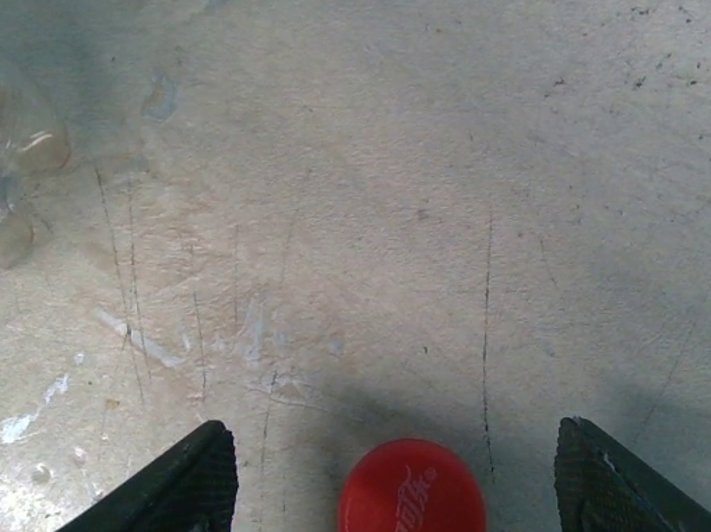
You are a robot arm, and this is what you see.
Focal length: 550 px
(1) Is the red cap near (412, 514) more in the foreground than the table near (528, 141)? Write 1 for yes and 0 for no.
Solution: 1
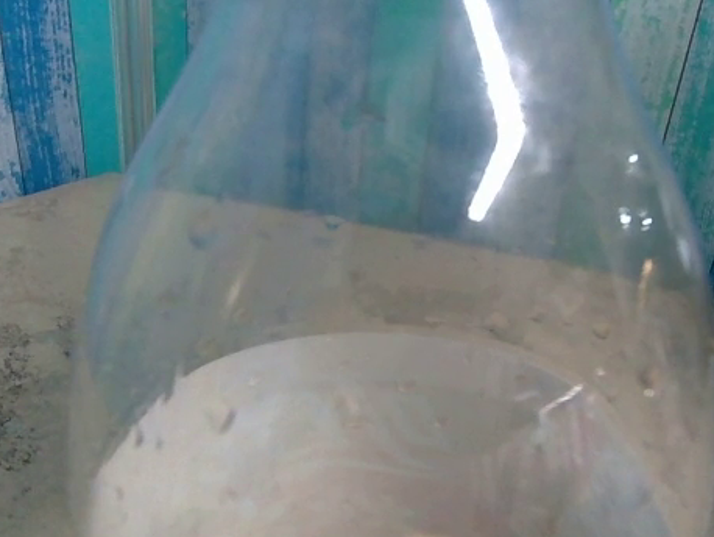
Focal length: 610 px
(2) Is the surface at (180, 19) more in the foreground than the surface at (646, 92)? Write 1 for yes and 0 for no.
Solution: 0
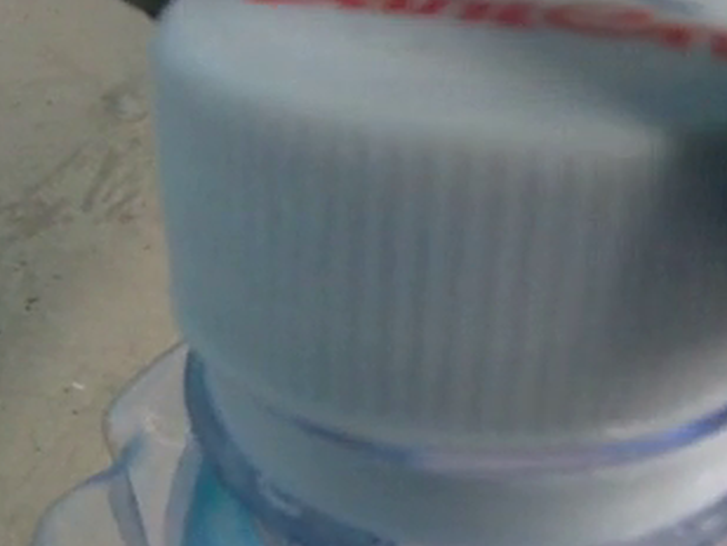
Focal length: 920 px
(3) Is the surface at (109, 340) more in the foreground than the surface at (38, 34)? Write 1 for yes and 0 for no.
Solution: 1
